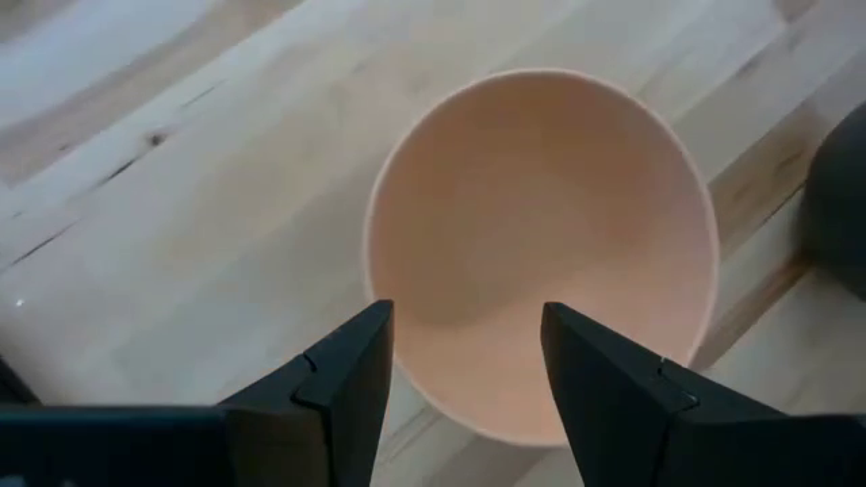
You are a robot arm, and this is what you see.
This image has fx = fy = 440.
(1) Determine whether the gripper is lined up with the peach-orange bowl at (539, 203) to a tolerance of 2 cm.
Solution: no
(2) find the forward offset of the peach-orange bowl at (539, 203) from the fingertips along the approach axis
[cm]
Solution: approx. 13.6 cm
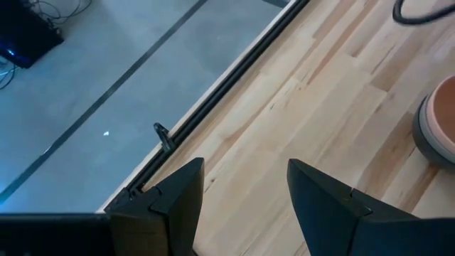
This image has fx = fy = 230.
(3) find the forward offset of the peach-orange bowl at (441, 100) from the fingertips along the approach axis
[cm]
Solution: approx. 24.2 cm
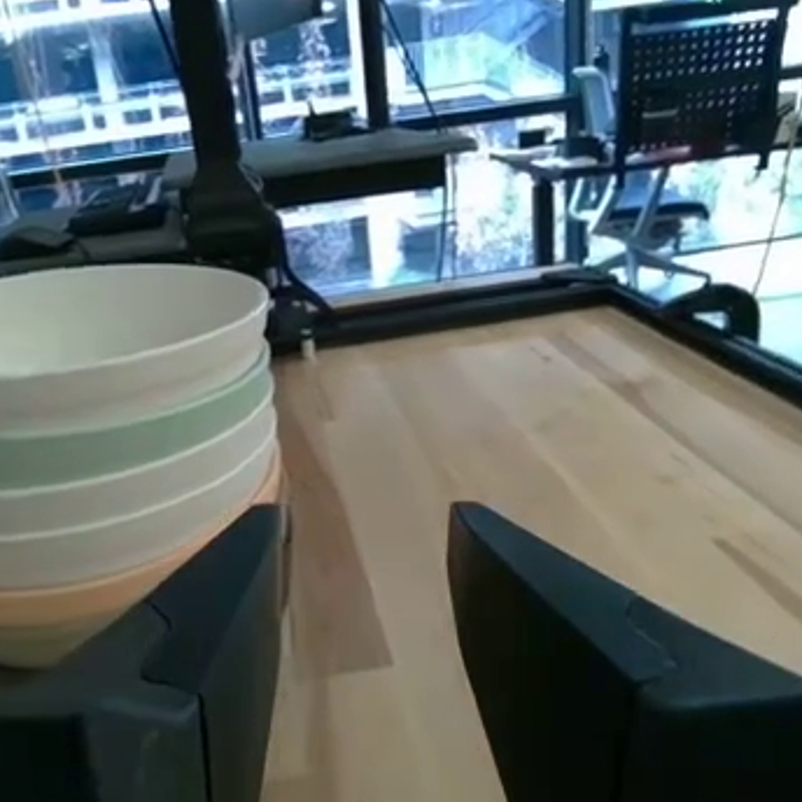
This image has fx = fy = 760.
(4) find the forward offset of the white bowl at (12, 343) from the fingertips along the approach axis
[cm]
Solution: approx. 21.5 cm
